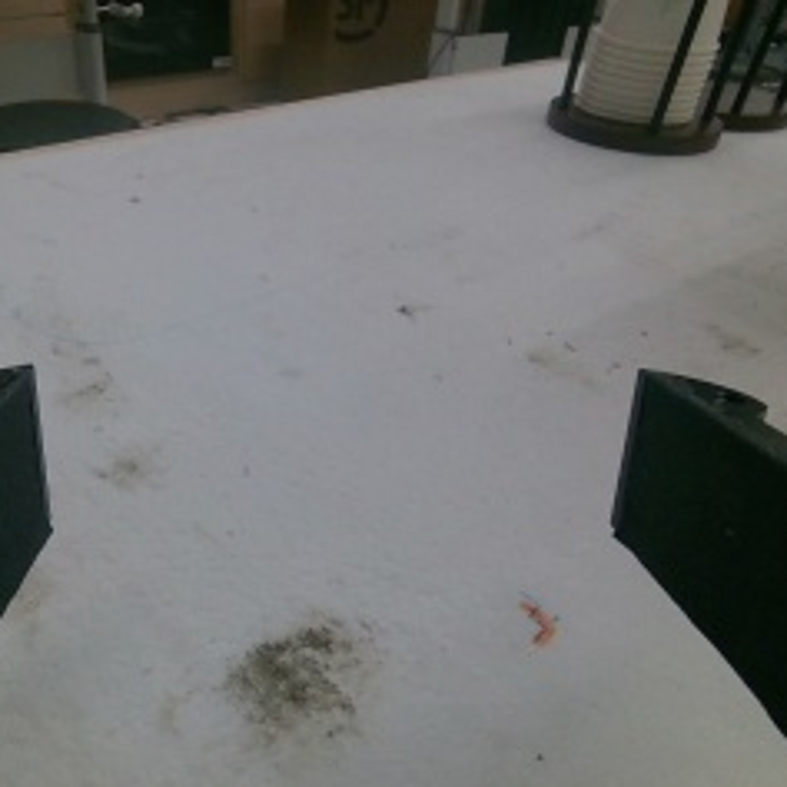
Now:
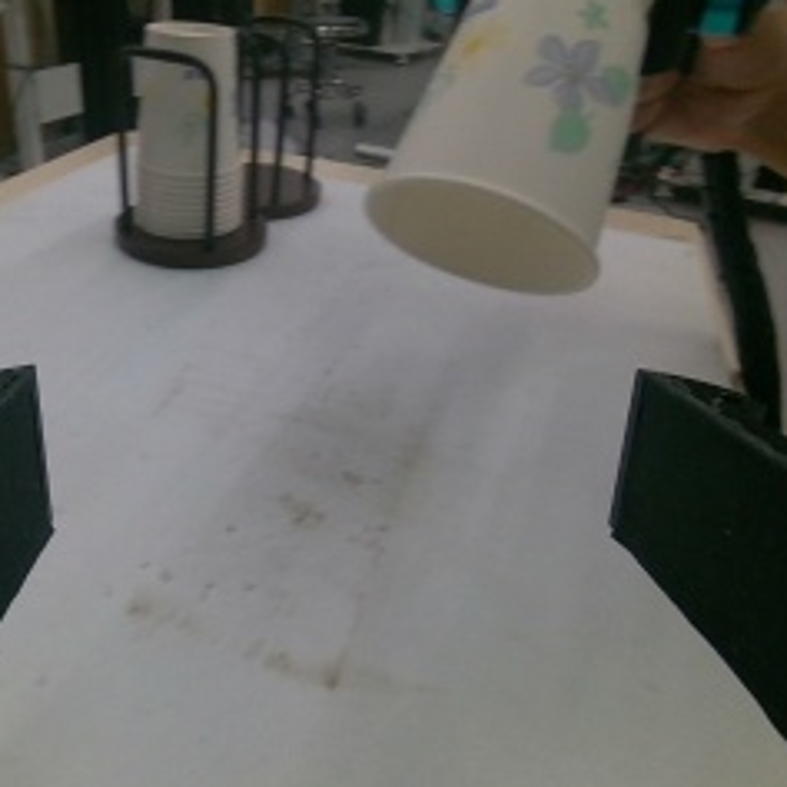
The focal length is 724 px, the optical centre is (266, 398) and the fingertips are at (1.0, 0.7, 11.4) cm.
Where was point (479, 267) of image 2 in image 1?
out of view
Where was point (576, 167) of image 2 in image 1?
out of view
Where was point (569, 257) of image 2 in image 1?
out of view
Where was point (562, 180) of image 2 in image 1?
out of view
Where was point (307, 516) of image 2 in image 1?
[737, 346]
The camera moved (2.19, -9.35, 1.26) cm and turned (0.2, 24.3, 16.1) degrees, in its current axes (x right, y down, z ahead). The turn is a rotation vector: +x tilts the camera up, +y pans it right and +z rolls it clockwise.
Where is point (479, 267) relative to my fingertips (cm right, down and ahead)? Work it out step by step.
Same point in image 1: out of view, so can't triangulate
Depth ≈ 20.7 cm
Right of the camera = (x − centre x) × depth ÷ focal length = (479 − 266) × 20.7 ÷ 724 = 6.1 cm
Down from the camera = (y − centre y) × depth ÷ focal length = (267 − 398) × 20.7 ÷ 724 = -3.7 cm
Offset = (right, down, depth) − fingertips = (6.1, -3.7, 20.7) − (1.0, 0.7, 11.4) = (5.1, -4.4, 9.3) cm
Between the fingers? no
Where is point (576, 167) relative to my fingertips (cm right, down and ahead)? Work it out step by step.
Same point in image 1: out of view, so can't triangulate
Depth ≈ 18.1 cm
Right of the camera = (x − centre x) × depth ÷ focal length = (576 − 266) × 18.1 ÷ 724 = 7.8 cm
Down from the camera = (y − centre y) × depth ÷ focal length = (167 − 398) × 18.1 ÷ 724 = -5.8 cm
Offset = (right, down, depth) − fingertips = (7.8, -5.8, 18.1) − (1.0, 0.7, 11.4) = (6.8, -6.5, 6.7) cm
Between the fingers? no
